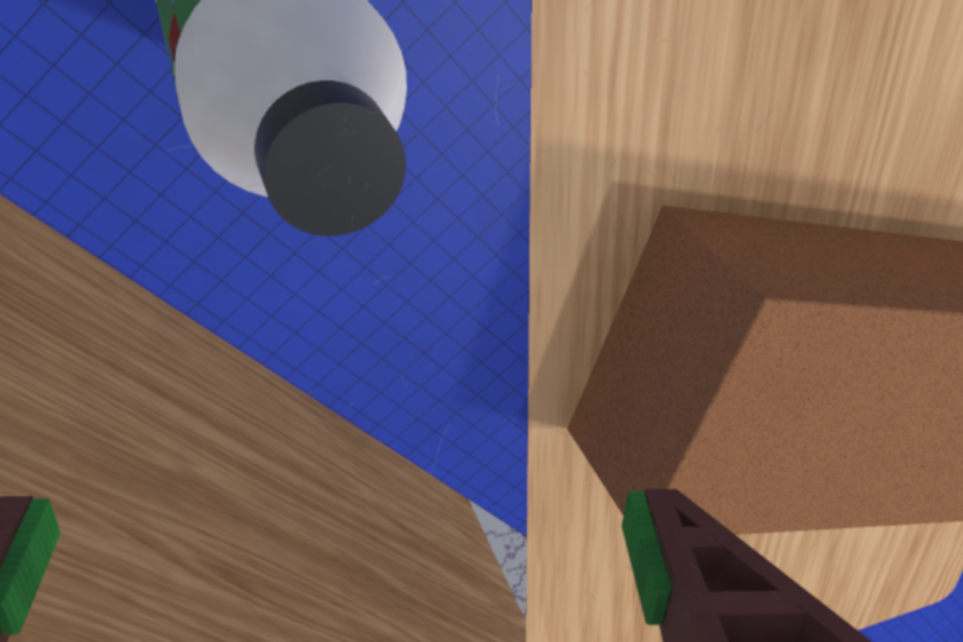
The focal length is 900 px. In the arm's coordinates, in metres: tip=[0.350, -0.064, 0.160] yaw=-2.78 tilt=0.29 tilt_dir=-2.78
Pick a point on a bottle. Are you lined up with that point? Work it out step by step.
Bottle: pixel (293, 103)
Where the gripper would land: (233, 164)
Offset right in the picture ≈ 0.012 m
Offset up in the picture ≈ 0.022 m
Picture right, in the arm's axes = (cos(yaw), sin(yaw)) = (cos(-2.78), sin(-2.78)) = (-0.935, -0.354)
Picture up, in the arm's axes = (-sin(yaw), cos(yaw)) = (0.354, -0.935)
Move = offset right × picture right + offset up × picture up = 0.012 × (-0.935, -0.354) + 0.022 × (0.354, -0.935) = (-0.003, -0.025) m
Goal = tip + move = (0.350, -0.064) + (-0.003, -0.025) = (0.347, -0.089) m
Length of the move = √((-0.003)² + (-0.025)²) = 0.025 m
Lined up (within 0.02 m)? 0.025 ≥ 0.02, so no
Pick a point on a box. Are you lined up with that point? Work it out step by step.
Box: pixel (801, 376)
Where the gripper would land: (233, 164)
Offset right in the picture ≈ 0.223 m
Offset up in the picture ≈ -0.143 m
Picture right, in the arm's axes = (cos(yaw), sin(yaw)) = (cos(-2.78), sin(-2.78)) = (-0.935, -0.354)
Picture up, in the arm's axes = (-sin(yaw), cos(yaw)) = (0.354, -0.935)
Move = offset right × picture right + offset up × picture up = 0.223 × (-0.935, -0.354) + (-0.143) × (0.354, -0.935) = (-0.259, 0.055) m
Goal = tip + move = (0.350, -0.064) + (-0.259, 0.055) = (0.091, -0.009) m
Length of the move = √((-0.259)² + 0.055²) = 0.265 m
Lined up (within 0.02 m)? 0.265 ≥ 0.02, so no
